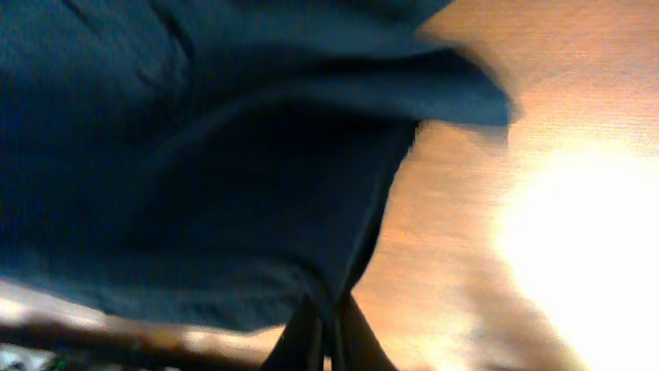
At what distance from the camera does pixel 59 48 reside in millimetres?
262

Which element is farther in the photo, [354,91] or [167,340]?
[167,340]

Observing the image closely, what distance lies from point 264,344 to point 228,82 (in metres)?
0.235

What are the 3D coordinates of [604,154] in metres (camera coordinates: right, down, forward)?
(0.180, -0.020, 0.214)

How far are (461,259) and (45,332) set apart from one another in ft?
1.444

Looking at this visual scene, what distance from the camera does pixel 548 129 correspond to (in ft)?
0.709

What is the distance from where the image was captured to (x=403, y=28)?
216 mm

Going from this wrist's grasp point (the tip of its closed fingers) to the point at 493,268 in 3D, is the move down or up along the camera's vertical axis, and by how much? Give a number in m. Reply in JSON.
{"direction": "down", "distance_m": 0.028}

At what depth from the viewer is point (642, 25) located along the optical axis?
0.192 metres

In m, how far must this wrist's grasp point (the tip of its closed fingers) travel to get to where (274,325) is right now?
0.228

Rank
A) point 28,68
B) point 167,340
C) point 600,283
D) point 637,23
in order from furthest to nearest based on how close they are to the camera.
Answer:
point 167,340, point 28,68, point 600,283, point 637,23

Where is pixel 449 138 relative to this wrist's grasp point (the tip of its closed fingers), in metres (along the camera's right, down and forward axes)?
(0.085, -0.066, 0.135)

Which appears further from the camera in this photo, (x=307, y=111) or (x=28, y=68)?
(x=28, y=68)

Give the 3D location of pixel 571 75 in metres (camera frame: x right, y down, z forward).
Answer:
(0.152, -0.067, 0.205)

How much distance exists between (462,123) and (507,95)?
3.1 centimetres

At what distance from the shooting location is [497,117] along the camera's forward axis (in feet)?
0.722

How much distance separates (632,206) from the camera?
0.220 metres

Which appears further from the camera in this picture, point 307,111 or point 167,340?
point 167,340

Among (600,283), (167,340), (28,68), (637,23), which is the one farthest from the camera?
(167,340)

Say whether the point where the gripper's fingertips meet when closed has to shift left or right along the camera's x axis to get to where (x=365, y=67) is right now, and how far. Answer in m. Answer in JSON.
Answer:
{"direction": "right", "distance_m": 0.026}

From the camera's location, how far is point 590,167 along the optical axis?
0.715 feet

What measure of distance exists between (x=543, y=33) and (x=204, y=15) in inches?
8.68

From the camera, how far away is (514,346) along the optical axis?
265mm

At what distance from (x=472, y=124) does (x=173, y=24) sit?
22.1 centimetres

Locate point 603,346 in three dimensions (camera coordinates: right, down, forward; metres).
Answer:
(0.210, 0.123, 0.251)

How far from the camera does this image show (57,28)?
256 mm

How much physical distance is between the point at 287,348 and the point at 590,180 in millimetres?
245
